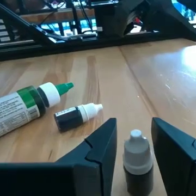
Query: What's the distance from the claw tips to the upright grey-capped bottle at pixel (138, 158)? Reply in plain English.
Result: Right now, the upright grey-capped bottle at pixel (138, 158) is 2.0 centimeters from the gripper tips.
